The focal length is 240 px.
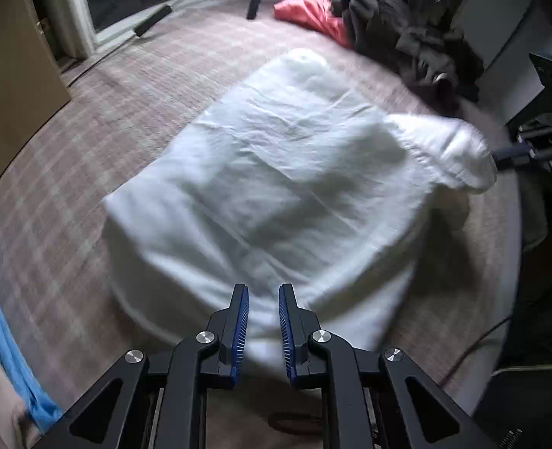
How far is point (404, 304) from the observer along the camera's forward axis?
16.4cm

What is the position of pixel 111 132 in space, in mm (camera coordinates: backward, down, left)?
(-178, -92, 160)

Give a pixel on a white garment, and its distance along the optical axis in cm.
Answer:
(267, 183), 13.9 cm

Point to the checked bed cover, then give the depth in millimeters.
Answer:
[75,153], 166 millimeters

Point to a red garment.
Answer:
(306,7)

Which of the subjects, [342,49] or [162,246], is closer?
[162,246]

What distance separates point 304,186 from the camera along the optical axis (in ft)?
0.46

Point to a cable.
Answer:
[460,360]

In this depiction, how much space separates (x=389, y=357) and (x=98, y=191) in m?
0.22

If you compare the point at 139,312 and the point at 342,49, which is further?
the point at 342,49

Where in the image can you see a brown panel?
(2,76)

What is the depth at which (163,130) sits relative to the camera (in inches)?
7.32

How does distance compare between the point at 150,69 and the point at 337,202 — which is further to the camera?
the point at 150,69

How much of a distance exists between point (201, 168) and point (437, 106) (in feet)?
1.20

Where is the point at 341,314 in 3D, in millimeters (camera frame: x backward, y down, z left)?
(-127, 52, -38)

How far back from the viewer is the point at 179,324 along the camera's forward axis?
0.12 meters

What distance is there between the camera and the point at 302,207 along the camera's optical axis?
0.14 metres

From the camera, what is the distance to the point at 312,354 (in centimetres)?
7.0

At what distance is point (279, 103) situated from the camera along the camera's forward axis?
0.16 metres

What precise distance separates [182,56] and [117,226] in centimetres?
24.5

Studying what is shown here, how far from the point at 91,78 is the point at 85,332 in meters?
0.32

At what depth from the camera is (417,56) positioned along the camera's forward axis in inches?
9.85
